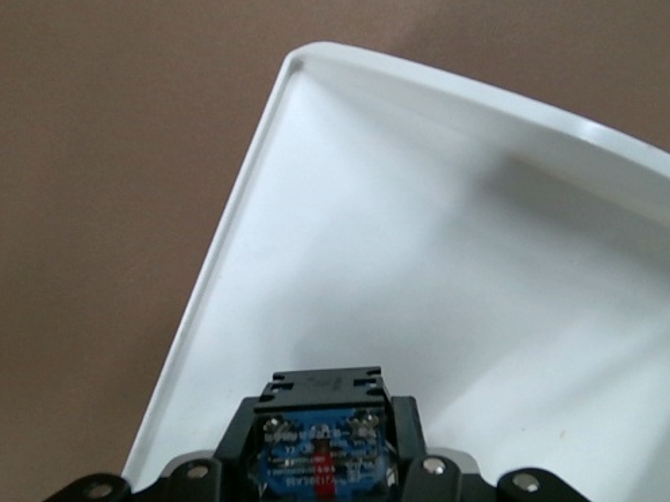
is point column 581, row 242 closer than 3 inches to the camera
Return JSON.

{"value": false}

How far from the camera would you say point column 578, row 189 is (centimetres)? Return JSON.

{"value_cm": 17.7}

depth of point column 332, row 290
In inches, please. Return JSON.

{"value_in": 7.2}

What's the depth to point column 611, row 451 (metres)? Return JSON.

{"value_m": 0.190}

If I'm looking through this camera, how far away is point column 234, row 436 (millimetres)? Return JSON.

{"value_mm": 138}

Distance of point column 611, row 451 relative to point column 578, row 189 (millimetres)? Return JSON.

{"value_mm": 98}

